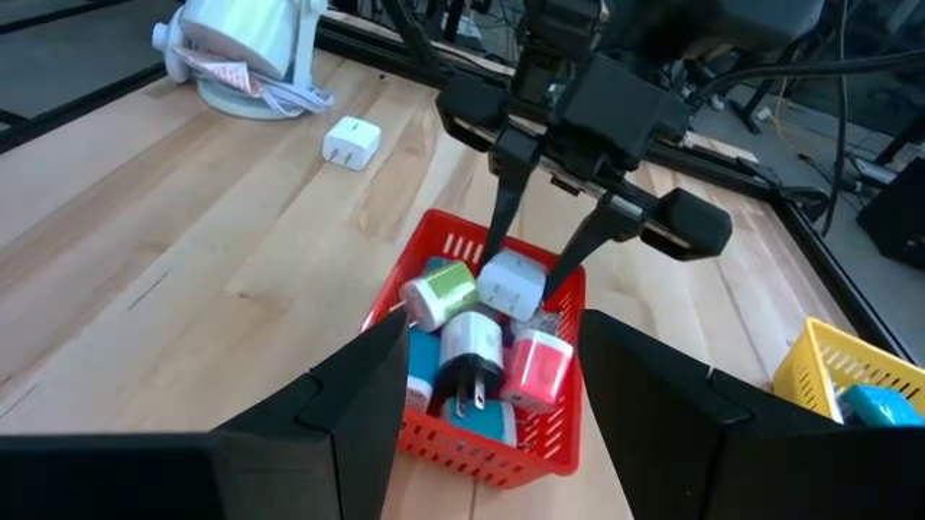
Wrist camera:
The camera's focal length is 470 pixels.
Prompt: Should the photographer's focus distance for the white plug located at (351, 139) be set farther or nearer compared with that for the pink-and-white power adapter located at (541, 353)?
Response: farther

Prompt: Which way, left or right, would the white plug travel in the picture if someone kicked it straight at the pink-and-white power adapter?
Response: right

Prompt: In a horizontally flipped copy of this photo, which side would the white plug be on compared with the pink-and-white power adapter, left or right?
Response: right

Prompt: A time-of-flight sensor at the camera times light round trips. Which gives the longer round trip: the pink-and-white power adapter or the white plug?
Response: the white plug

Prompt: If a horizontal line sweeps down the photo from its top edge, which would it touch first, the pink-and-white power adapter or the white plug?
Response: the white plug

